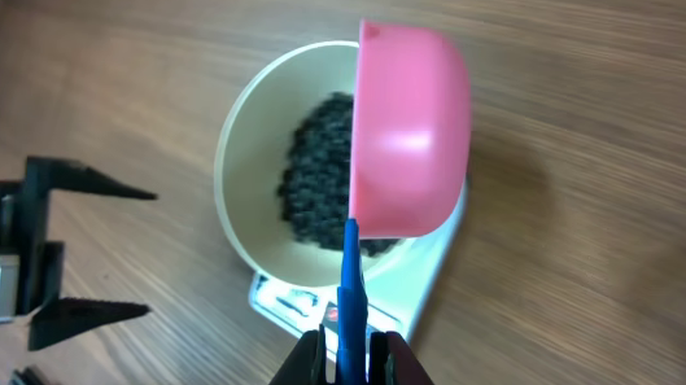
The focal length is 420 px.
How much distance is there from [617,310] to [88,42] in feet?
2.30

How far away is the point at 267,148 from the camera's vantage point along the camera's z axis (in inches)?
13.72

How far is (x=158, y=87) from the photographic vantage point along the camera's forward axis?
0.52m

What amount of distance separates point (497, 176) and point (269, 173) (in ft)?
0.60

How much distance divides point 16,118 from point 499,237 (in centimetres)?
73.7

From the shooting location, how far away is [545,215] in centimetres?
30.7

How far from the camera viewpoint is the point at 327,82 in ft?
1.08

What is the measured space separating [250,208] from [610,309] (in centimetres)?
27.0

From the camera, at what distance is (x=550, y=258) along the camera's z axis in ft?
0.99

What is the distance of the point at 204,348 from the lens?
0.44 meters

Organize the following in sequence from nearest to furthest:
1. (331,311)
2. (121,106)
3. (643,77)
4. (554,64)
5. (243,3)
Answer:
(643,77) → (554,64) → (331,311) → (243,3) → (121,106)

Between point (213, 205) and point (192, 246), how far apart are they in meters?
0.05

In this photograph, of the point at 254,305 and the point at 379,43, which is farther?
the point at 254,305

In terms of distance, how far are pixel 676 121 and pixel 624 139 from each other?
3.2 cm

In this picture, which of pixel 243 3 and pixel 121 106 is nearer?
pixel 243 3

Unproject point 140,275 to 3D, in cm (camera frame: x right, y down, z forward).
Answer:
(-23.7, 9.8, 49.7)

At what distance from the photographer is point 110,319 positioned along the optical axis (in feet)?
1.10

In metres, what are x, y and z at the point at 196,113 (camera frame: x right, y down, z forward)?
(-0.167, -0.090, 0.486)

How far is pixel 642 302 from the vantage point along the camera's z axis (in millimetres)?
273

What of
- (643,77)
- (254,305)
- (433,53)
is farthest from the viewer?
(254,305)

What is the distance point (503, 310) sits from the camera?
0.31 m

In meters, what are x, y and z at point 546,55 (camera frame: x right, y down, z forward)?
(0.157, -0.106, 0.320)

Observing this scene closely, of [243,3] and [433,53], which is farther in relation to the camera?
[243,3]
